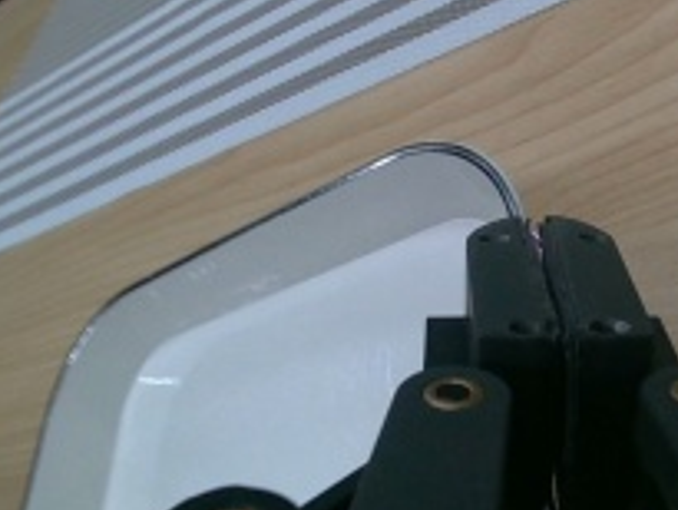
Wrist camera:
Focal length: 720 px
**Question:** which is nearer, the point at [626, 153] or the white tray at [272, 319]
Answer in JSON.
**Answer:** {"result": "point at [626, 153]"}

**Question:** What's the camera depth reading for the point at [147, 87], in centimetres? A rough figure will do. Answer in JSON.
**Answer:** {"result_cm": 39}

**Question:** How far are the white tray at [272, 319] and the point at [570, 197] from each other, in centimetres? A rough figure will do. Answer in JSON.
**Answer:** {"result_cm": 9}

**Question:** How far does the point at [663, 81] lie from the point of view of this shot, in centimetres? A rough figure will do. Answer in JSON.
**Answer:** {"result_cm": 17}

**Question:** The point at [570, 197] and the point at [415, 34]: which of them is farther from the lens? Answer in JSON.
**Answer:** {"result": "point at [415, 34]"}

